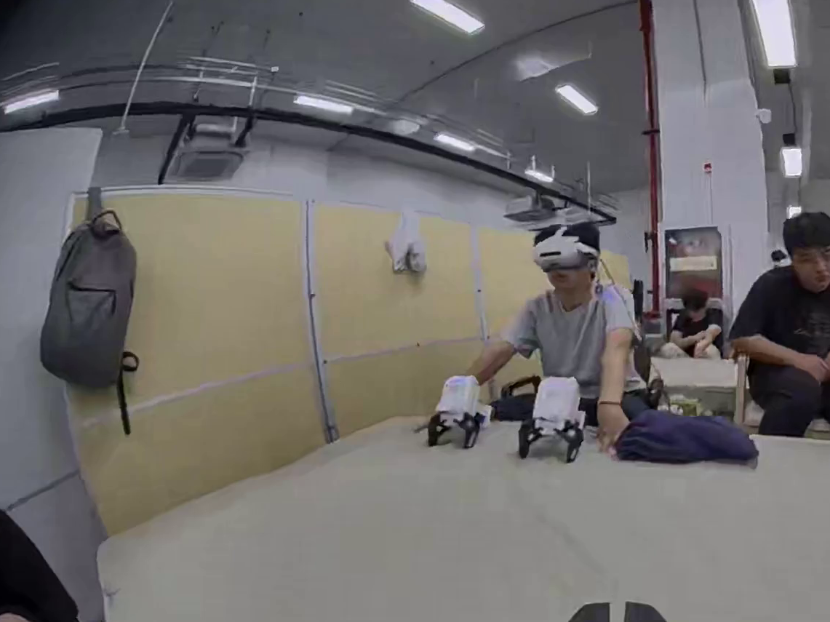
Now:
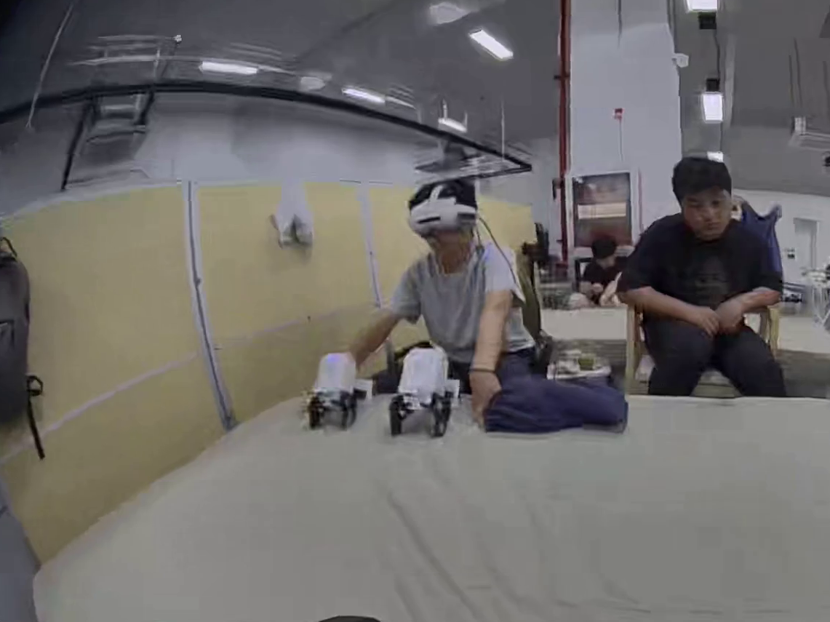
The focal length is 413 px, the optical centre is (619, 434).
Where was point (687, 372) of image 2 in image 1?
[797, 417]
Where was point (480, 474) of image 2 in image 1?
[624, 497]
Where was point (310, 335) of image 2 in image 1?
[415, 362]
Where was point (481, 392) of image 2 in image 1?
[608, 424]
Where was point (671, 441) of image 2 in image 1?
[801, 476]
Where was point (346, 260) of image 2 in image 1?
[457, 293]
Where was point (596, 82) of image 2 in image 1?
[684, 137]
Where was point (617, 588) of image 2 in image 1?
[786, 597]
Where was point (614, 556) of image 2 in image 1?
[776, 571]
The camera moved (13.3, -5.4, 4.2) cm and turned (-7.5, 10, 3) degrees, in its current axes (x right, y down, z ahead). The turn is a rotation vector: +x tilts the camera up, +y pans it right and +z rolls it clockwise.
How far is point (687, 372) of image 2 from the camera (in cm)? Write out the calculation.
Same point in image 1: (797, 417)
Lens distortion: too large to triangulate
Estimated depth ≈ 141.8 cm
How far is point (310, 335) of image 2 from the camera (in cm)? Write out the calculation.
Same point in image 1: (415, 362)
Lens distortion: too large to triangulate
Estimated depth ≈ 143.2 cm
